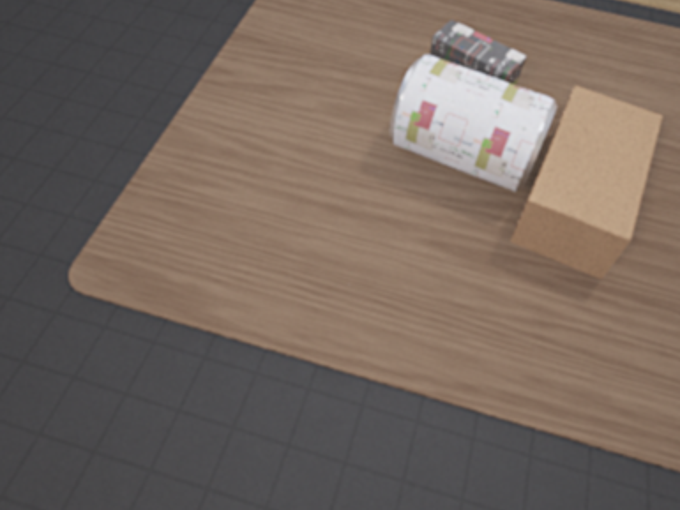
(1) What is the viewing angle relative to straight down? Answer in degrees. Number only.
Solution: 31
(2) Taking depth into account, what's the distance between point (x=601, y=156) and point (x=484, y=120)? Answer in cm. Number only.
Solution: 9
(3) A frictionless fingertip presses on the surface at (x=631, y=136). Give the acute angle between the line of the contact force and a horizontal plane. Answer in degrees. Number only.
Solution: 90
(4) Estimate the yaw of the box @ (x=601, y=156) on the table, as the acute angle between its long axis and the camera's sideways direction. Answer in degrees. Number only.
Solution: 63
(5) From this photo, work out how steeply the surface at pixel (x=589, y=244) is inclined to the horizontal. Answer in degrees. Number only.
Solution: 90
